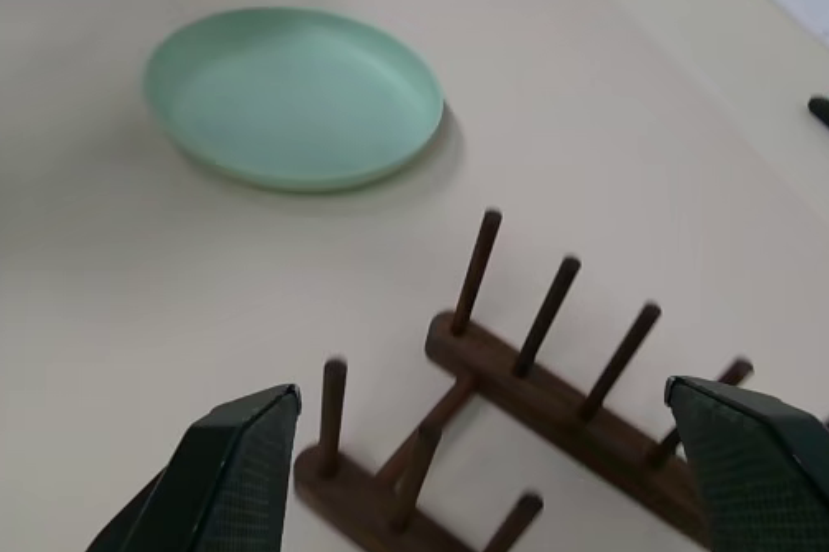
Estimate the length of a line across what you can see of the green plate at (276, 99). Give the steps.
Real size ~ 18.6 cm
Opposite edges: (147, 99), (442, 99)
Apparent size = 442 - 147 = 295 px
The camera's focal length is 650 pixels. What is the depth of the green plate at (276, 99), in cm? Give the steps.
Depth = focal length * real size / apparent size = 650 * 18.6 / 295 = 41.0 cm
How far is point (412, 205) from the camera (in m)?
0.389
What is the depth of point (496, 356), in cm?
32.1
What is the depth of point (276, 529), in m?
0.092
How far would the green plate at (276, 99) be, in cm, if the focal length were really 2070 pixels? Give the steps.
Depth = focal length * real size / apparent size = 2070 * 18.6 / 295 = 130.5 cm
